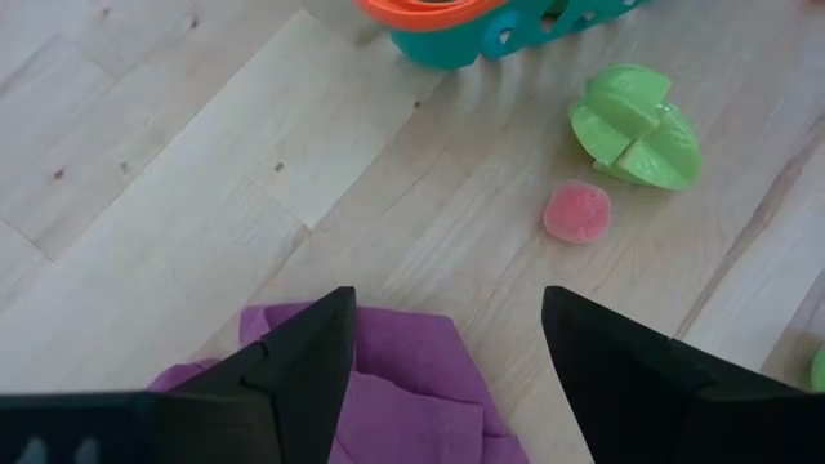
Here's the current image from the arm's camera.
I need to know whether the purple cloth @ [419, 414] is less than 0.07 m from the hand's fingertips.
No
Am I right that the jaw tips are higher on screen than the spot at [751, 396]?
Yes
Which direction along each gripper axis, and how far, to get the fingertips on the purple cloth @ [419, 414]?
Left 0.009 m, down 0.082 m, forward 0.050 m
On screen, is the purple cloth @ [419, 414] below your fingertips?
Yes
